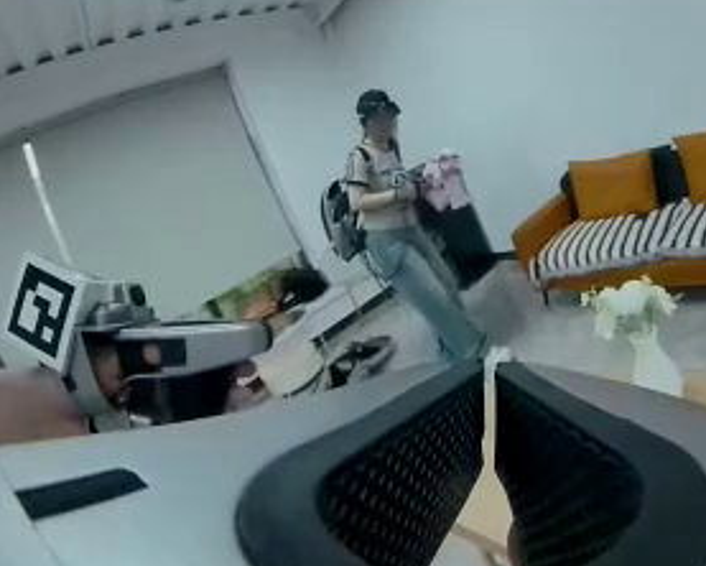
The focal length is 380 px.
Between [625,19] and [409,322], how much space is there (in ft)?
8.12

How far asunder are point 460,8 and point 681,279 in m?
2.12

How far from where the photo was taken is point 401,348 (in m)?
2.67

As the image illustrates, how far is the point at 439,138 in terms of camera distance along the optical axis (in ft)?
9.18

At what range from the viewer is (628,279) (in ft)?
4.83

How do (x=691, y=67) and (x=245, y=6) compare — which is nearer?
(x=691, y=67)

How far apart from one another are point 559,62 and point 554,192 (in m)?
0.88

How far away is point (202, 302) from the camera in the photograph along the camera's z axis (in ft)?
10.45

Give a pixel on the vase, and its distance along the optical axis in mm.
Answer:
[656,363], 626 mm

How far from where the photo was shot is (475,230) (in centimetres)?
297.6

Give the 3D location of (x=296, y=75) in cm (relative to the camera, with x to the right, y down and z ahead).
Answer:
(-57.6, -174.4, 312.3)

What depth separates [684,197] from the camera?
141.1cm

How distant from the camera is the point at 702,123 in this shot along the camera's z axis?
4.076 feet

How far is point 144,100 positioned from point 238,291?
1.67 meters

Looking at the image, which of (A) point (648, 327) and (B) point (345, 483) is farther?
(A) point (648, 327)

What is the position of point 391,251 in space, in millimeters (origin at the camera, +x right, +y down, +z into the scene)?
(179, -150, 1887)

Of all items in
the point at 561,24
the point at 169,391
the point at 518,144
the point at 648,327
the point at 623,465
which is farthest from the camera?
the point at 518,144

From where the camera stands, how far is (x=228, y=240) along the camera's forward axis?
323.3 centimetres
